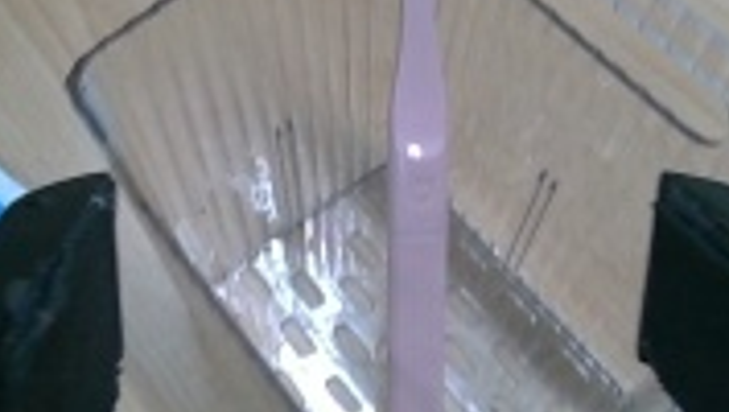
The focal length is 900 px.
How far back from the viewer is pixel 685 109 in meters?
0.164

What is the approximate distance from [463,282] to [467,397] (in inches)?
1.26

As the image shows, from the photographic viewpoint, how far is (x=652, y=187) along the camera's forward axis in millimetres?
183

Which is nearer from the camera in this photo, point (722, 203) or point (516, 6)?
point (722, 203)

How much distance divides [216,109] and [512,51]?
2.55 inches

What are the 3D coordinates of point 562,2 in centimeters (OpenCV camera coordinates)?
(3.8, -3.9, 17.3)

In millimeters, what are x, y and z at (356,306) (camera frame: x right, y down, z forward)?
(-3, 28, 249)

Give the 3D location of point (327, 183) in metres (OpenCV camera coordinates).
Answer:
(-0.011, -0.006, 0.253)

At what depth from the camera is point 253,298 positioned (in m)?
0.248

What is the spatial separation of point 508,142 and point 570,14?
0.048 m

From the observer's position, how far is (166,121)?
0.181 m

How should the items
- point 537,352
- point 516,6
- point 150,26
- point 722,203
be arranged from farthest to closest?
point 537,352
point 516,6
point 150,26
point 722,203

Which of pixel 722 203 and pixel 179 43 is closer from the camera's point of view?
pixel 722 203

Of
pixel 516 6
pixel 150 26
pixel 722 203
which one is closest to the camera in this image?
pixel 722 203

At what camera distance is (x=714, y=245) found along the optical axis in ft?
0.297

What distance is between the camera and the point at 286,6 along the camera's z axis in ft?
0.602

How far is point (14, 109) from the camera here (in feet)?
0.918

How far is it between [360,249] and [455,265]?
27mm

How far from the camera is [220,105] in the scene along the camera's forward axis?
0.627 feet

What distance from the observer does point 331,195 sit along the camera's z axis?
10.23 inches

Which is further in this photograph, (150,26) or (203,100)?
(203,100)

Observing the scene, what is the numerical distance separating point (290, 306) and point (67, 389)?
0.170 m
